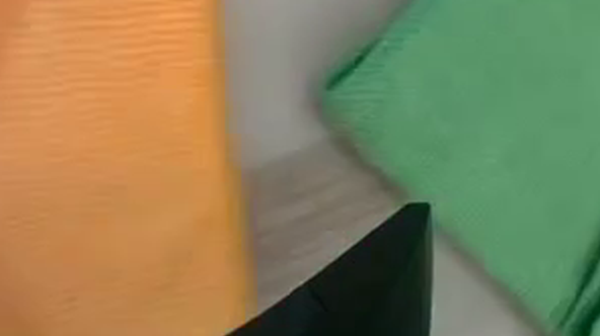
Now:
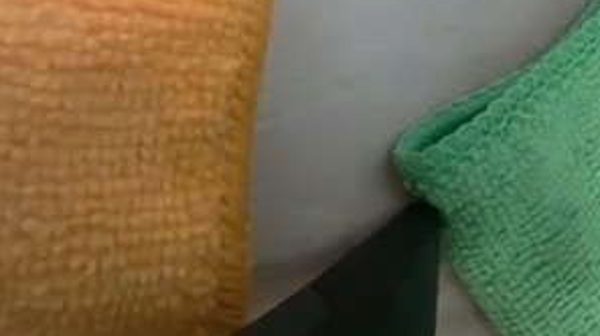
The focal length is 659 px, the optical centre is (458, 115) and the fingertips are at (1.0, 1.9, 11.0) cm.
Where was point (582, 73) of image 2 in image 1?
[427, 23]
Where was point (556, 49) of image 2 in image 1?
[406, 13]
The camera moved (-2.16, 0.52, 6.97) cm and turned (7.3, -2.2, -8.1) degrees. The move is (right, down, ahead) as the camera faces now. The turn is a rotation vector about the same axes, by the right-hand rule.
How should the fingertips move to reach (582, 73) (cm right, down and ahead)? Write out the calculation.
In image 1: (427, 23)
Lens distortion: small
Corrected for the turn = (427, 23) rotated by (-7.3, 2.2, 8.1) degrees = (460, 106)
Shift in x = 460 − 582 = -122 px
Pixels from centre = 460 − 458 = 2 px
Depth = (focal length × move right − pixels from centre × move ahead) ÷ shift = (659 × (-2.16) − 2 × 6.97) ÷ (-122) = (-1423.44 − 13.94) ÷ (-122) = -1437.38 ÷ (-122) = 11.8 cm
Right of the camera = (x − centre x) × depth ÷ focal length = (582 − 458) × 11.8 ÷ 659 = 2.2 cm
Down from the camera = (y − centre y) × depth ÷ focal length = (73 − 115) × 11.8 ÷ 659 = -0.8 cm
From the fingertips = (right, down, depth) − fingertips = (2.2, -0.8, 11.8) − (1.0, 1.9, 11.0) = (1.2, -2.7, 0.8) cm
Between the fingers? no
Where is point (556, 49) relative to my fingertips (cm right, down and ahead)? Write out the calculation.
In image 1: (406, 13)
Lens distortion: small
Corrected for the turn = (406, 13) rotated by (-7.3, 2.2, 8.1) degrees = (441, 93)
Shift in x = 441 − 556 = -115 px
Pixels from centre = 441 − 458 = -17 px
Depth = (focal length × move right − pixels from centre × move ahead) ÷ shift = (659 × (-2.16) − (-17) × 6.97) ÷ (-115) = (-1423.44 − (-118.49)) ÷ (-115) = -1304.95 ÷ (-115) = 11.3 cm
Right of the camera = (x − centre x) × depth ÷ focal length = (556 − 458) × 11.3 ÷ 659 = 1.7 cm
Down from the camera = (y − centre y) × depth ÷ focal length = (49 − 115) × 11.3 ÷ 659 = -1.1 cm
From the fingertips = (right, down, depth) − fingertips = (1.7, -1.1, 11.3) − (1.0, 1.9, 11.0) = (0.7, -3.0, 0.3) cm
Between the fingers? no
